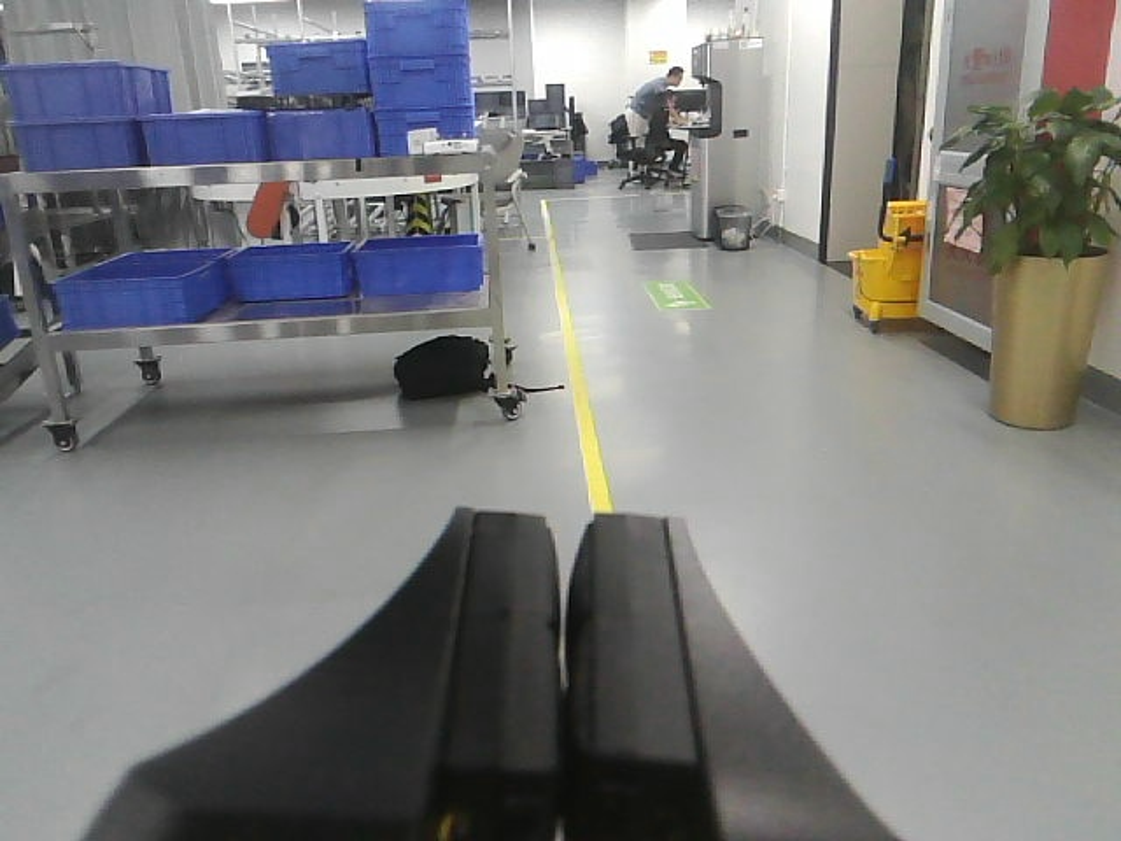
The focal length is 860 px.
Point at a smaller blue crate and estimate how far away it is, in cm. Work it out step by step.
Pixel: (267, 272)
Edges: (228, 275), (351, 270)
Size in pixels = √((351 − 228)² + (275 − 270)²) = 123 px
True size ≈ 41.4 cm
Depth = focal length × true size ÷ size in pixels = 860 × 41.4 ÷ 123 = 289.5 cm
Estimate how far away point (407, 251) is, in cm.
295.3
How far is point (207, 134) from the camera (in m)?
2.550
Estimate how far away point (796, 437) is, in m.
2.563
